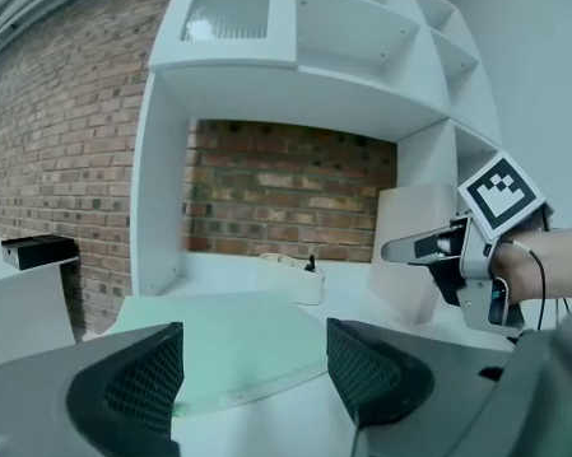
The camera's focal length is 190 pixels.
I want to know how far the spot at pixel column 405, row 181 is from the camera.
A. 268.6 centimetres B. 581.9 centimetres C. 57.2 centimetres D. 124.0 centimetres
C. 57.2 centimetres
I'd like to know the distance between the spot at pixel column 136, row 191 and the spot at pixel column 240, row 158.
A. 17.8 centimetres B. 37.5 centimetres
B. 37.5 centimetres
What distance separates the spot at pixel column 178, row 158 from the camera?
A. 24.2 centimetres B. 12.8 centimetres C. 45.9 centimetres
C. 45.9 centimetres
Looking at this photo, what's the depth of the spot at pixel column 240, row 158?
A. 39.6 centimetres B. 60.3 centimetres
B. 60.3 centimetres
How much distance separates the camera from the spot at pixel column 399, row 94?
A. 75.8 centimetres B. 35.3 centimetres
B. 35.3 centimetres
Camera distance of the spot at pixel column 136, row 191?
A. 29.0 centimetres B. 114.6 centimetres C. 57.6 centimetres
A. 29.0 centimetres
